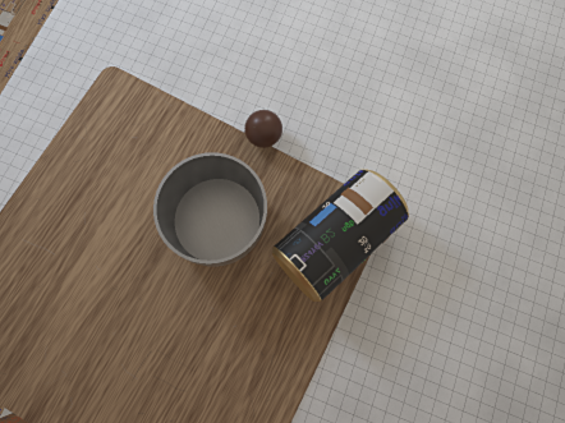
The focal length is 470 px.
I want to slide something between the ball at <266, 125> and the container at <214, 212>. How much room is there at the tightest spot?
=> 1.4 inches
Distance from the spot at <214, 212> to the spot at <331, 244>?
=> 5.2 inches
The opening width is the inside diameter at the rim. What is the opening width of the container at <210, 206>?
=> 3.7 inches
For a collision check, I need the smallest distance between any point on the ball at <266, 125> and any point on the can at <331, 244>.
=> 3.2 inches
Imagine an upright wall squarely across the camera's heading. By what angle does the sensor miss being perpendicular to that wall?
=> 12°
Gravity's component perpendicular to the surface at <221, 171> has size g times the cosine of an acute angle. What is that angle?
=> 84°
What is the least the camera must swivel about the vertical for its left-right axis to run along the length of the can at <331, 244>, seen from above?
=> 42°
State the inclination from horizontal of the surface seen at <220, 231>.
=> 0°
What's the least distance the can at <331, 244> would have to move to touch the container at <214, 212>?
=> 0.6 inches
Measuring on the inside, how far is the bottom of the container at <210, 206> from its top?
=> 2.5 inches
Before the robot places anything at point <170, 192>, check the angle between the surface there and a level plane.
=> 87°
